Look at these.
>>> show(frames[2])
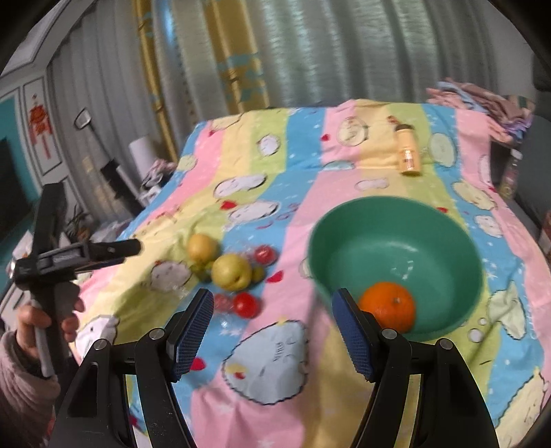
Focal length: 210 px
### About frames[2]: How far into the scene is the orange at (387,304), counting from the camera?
17.4 cm

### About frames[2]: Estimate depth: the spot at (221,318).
26.3 cm

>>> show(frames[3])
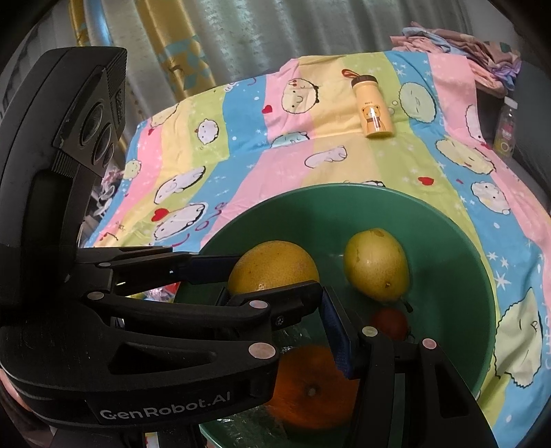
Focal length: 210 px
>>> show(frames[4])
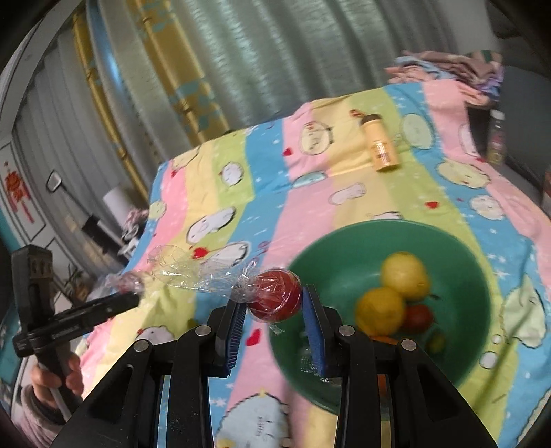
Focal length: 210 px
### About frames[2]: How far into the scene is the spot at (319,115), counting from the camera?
60.0 cm

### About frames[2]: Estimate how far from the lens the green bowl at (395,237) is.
28.0 cm

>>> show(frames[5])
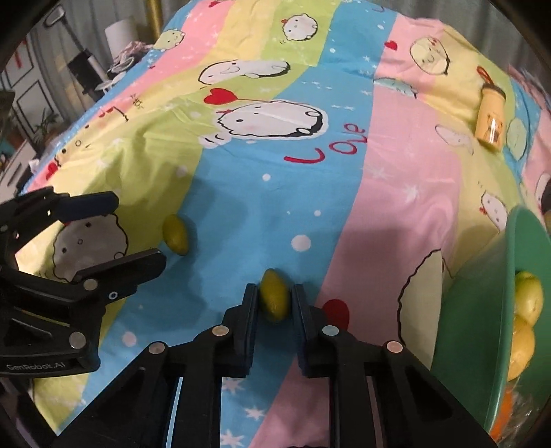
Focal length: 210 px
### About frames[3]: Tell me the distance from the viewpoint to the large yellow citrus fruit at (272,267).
11.2 cm

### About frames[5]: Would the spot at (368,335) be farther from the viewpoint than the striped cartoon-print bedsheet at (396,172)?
no

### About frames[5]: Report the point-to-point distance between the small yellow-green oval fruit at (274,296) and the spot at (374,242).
7.4 cm

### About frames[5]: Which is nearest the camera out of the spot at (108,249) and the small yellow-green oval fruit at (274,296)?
the small yellow-green oval fruit at (274,296)

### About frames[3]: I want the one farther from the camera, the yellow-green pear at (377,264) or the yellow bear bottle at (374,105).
the yellow bear bottle

